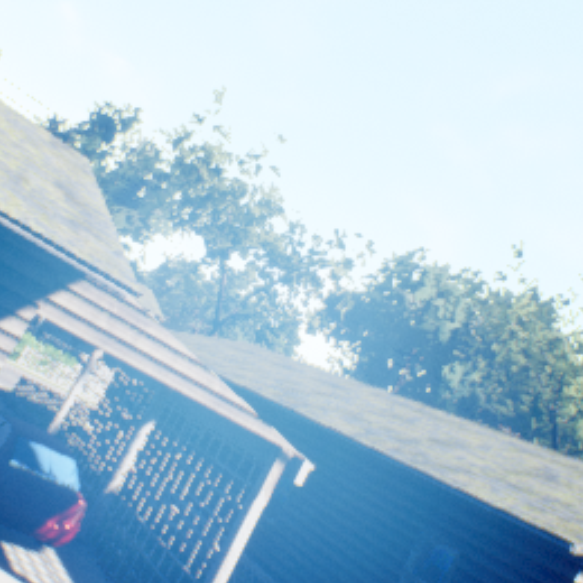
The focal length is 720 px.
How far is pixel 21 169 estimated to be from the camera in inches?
382

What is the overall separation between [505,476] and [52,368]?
36513 millimetres

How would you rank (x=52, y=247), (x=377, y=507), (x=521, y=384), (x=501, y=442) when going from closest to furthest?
(x=52, y=247) < (x=377, y=507) < (x=501, y=442) < (x=521, y=384)

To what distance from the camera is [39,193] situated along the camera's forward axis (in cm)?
921

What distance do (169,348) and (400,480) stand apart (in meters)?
6.80

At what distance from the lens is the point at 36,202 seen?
8.75 meters

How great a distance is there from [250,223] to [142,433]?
122 ft

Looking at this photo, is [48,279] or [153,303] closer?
[48,279]

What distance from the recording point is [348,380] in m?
25.0

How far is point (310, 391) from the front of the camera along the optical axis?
65.6 feet

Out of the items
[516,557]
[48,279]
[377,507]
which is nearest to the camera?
[48,279]

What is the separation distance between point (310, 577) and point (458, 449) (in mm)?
4108

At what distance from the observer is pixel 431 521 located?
1380 cm

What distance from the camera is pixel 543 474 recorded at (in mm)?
14956

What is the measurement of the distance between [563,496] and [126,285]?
9090 millimetres

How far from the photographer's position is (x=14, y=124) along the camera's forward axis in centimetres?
1220

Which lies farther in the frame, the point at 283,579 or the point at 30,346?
the point at 30,346

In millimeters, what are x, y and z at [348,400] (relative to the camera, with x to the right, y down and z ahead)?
(1529, 2927, 19844)

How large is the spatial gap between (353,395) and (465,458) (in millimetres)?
6445

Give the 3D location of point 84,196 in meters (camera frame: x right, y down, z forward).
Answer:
(-3.24, -1.50, 11.01)

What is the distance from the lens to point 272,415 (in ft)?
62.8

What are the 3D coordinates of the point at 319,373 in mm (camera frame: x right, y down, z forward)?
(936, 2796, 25207)

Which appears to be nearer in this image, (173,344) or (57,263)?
(57,263)
